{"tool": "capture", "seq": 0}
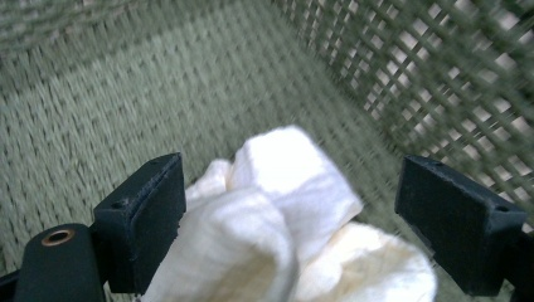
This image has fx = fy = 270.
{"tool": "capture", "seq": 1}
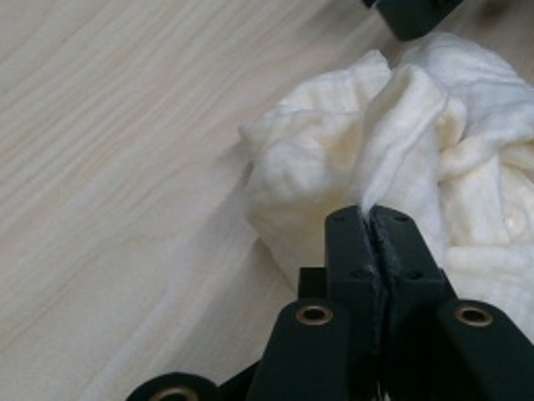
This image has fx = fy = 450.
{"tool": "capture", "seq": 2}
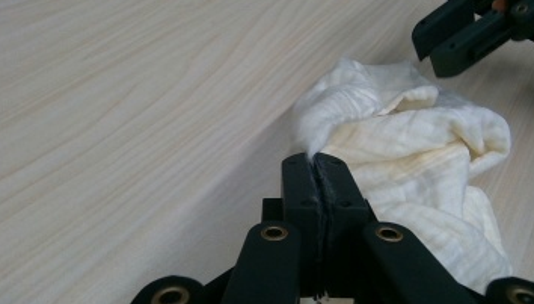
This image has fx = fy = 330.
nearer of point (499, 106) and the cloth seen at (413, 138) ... The cloth seen at (413, 138)
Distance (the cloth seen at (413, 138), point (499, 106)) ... 14 centimeters
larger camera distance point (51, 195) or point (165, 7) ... Point (165, 7)
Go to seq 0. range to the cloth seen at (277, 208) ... 15 centimeters
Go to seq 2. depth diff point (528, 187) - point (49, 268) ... 5 centimeters
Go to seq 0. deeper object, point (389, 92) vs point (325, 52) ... Point (325, 52)
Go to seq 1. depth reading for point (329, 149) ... 13 centimeters
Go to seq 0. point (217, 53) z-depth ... 22 centimeters
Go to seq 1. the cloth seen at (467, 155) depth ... 12 centimeters
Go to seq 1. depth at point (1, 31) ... 22 centimeters
